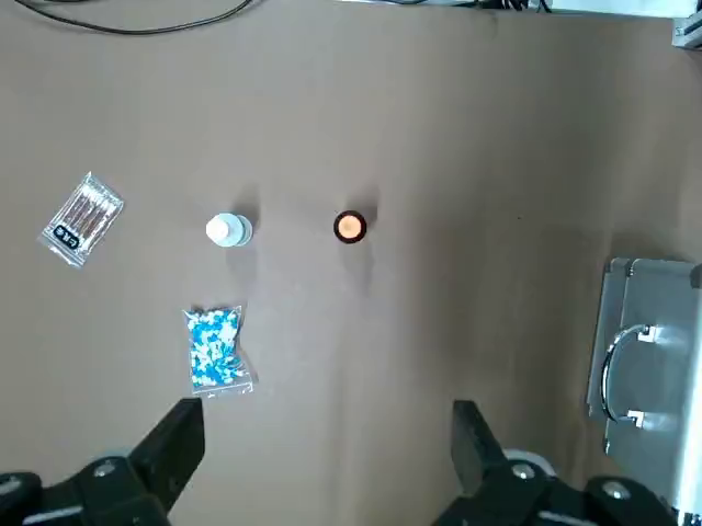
Q1. What's the distance between point (244,421) and point (78,333)? In cm, please. Number only.
A1. 29.1

Q2. What's the distance between point (535,33) and point (376,149)? In cm, please. Number only.
A2. 28.7

Q3. What's the distance between point (640,321) and point (267,369)? In cm, please. Number only.
A3. 50.7

